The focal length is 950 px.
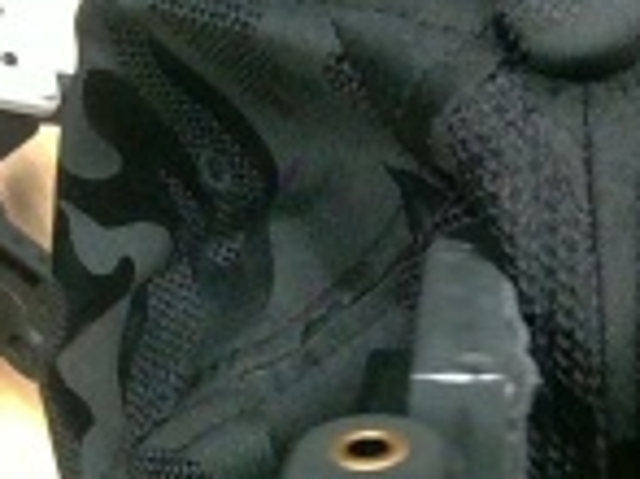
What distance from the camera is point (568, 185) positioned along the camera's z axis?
0.093 meters

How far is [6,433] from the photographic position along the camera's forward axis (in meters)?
0.379

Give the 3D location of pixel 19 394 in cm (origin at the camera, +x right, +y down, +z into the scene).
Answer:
(-11.2, 5.9, 38.6)

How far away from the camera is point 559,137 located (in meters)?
0.095

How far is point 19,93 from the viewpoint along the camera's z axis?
0.960ft

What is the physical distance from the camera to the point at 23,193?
1.302ft

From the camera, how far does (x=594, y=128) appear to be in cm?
9.4

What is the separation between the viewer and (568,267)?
9.1 centimetres

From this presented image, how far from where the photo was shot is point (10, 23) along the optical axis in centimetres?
30.6

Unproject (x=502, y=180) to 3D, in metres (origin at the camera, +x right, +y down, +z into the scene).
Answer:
(0.019, -0.006, 0.095)

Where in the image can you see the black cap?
(576,63)
